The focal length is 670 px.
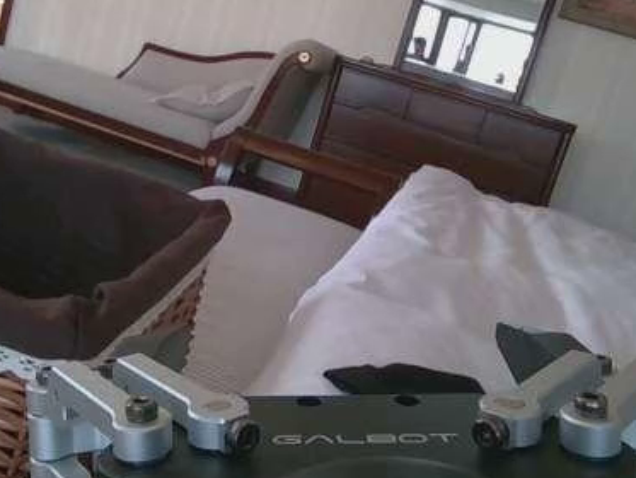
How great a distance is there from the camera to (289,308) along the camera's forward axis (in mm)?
1030

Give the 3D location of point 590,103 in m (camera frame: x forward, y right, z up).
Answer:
(3.395, 1.393, 0.693)

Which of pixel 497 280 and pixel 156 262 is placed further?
pixel 497 280

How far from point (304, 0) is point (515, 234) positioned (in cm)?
271.8

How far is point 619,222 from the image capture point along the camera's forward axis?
136.93 inches

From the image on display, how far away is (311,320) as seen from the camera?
0.511 meters

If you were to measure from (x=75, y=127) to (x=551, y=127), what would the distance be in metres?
2.277

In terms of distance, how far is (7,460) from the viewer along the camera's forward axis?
1.195ft

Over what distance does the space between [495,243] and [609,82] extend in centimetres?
272.1

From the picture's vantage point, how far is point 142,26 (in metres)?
3.751

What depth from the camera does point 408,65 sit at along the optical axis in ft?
11.471

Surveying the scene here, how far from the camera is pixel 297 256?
1290 millimetres

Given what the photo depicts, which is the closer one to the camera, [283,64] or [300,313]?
[300,313]

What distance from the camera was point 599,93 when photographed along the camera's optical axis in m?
3.378

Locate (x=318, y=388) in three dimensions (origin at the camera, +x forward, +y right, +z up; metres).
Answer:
(0.395, 0.000, -0.085)

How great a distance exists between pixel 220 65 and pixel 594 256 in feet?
9.004

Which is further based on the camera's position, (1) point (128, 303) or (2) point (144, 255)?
(2) point (144, 255)

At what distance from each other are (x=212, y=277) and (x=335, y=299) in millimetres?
545

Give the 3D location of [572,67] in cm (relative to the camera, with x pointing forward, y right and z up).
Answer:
(337.9, 129.7, 87.6)

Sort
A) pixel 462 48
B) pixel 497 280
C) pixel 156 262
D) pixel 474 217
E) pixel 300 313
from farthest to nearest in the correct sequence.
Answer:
pixel 462 48 → pixel 474 217 → pixel 497 280 → pixel 300 313 → pixel 156 262

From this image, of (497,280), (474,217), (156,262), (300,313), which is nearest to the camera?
(156,262)

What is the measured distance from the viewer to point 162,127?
3.063 m

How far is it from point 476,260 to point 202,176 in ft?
8.394
